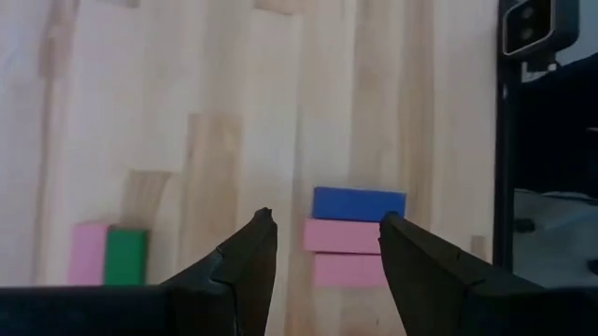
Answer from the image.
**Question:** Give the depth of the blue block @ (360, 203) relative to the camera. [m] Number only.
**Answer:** 0.244

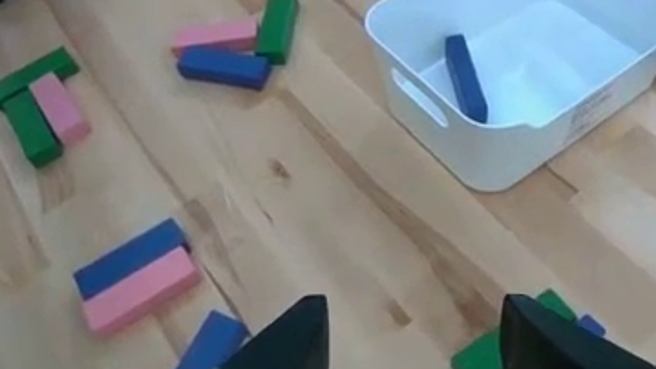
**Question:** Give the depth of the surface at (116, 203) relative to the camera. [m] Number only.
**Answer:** 0.453

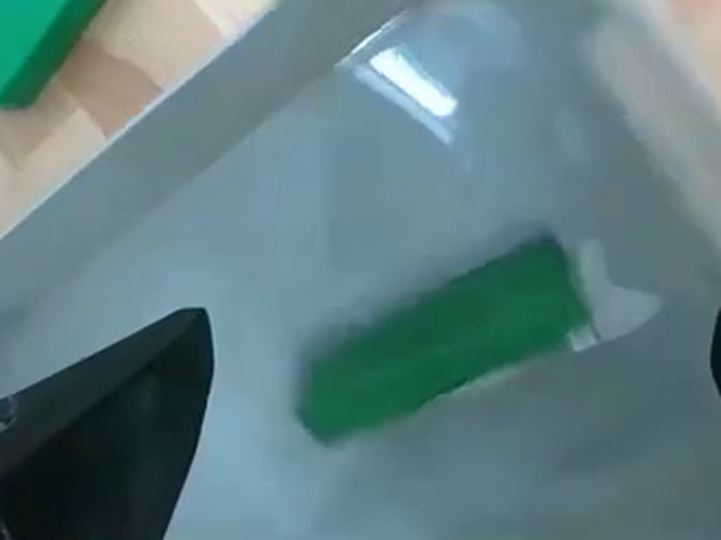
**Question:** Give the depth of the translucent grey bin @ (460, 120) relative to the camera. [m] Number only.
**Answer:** 0.180

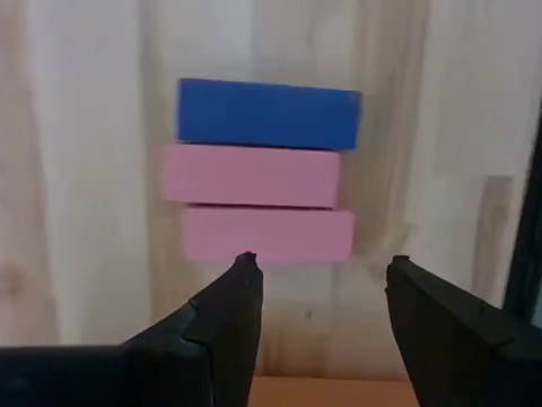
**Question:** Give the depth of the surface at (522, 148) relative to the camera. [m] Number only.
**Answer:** 0.172

